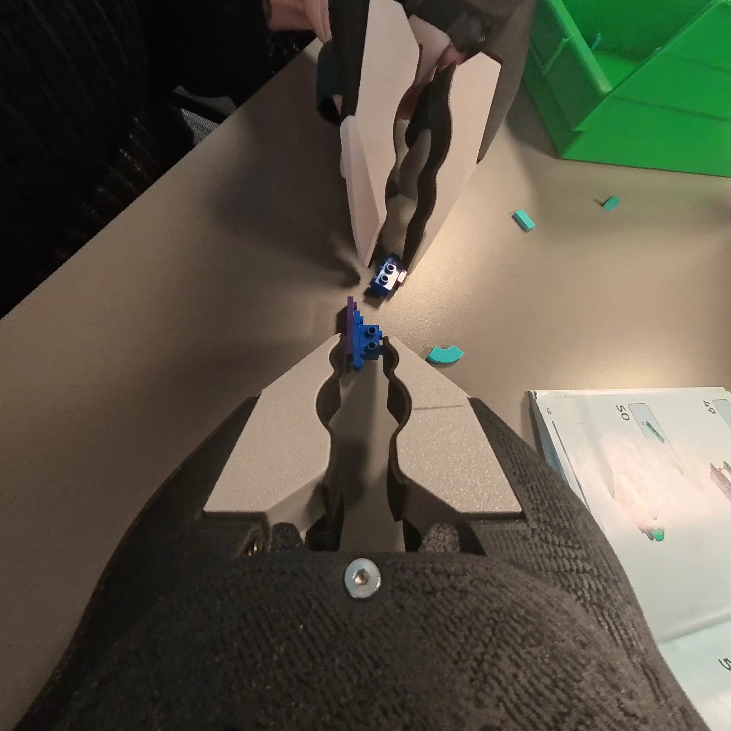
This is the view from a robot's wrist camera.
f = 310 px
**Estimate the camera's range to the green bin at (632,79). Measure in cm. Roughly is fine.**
20cm.

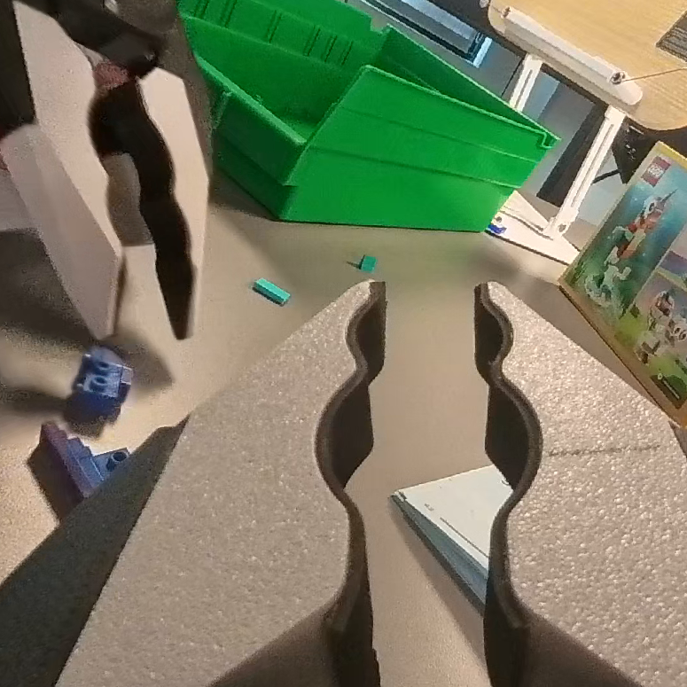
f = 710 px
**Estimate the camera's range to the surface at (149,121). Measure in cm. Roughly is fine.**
27cm.

